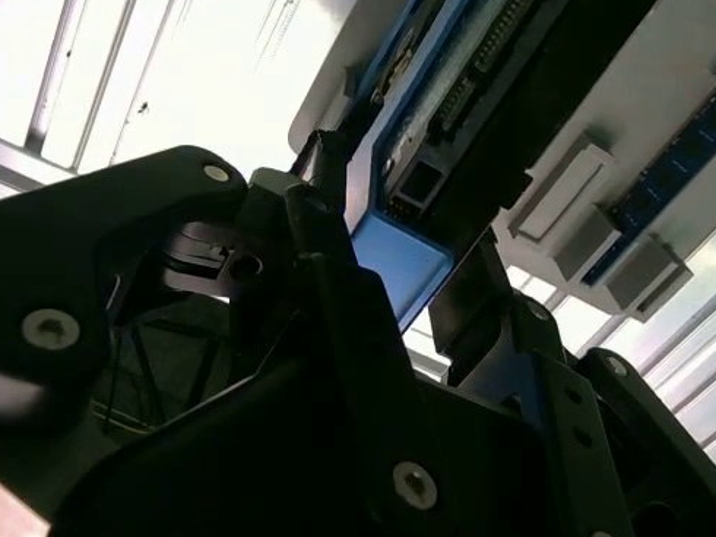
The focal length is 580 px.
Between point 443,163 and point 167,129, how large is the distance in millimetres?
198

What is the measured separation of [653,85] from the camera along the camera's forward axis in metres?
0.251

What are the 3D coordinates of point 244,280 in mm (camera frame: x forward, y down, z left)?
(108, 2, 21)

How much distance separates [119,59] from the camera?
0.838ft

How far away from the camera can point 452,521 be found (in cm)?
6.3

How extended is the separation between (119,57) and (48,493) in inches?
9.49

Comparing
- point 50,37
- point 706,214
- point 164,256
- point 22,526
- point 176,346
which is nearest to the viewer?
point 22,526

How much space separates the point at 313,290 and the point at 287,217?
2.4cm

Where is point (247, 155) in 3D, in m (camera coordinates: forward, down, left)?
(0.281, -0.055, 0.054)

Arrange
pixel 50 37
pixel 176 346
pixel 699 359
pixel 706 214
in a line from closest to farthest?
pixel 50 37 < pixel 706 214 < pixel 699 359 < pixel 176 346

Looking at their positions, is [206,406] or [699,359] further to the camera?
[699,359]

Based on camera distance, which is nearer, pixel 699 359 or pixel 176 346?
pixel 699 359

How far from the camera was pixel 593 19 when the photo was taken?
0.326 ft

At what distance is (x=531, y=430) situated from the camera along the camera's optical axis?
0.291ft

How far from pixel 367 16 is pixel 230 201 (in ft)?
0.558

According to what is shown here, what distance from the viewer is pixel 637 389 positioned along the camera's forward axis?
0.365 ft

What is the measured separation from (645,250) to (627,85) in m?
0.088

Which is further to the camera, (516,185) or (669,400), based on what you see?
(669,400)

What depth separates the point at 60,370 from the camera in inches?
2.39

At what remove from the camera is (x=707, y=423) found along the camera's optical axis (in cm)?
37.7

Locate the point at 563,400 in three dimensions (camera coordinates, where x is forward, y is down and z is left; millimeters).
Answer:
(91, 20, -32)

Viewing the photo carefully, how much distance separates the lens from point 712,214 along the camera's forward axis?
289 millimetres

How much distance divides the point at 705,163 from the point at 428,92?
7.06 inches
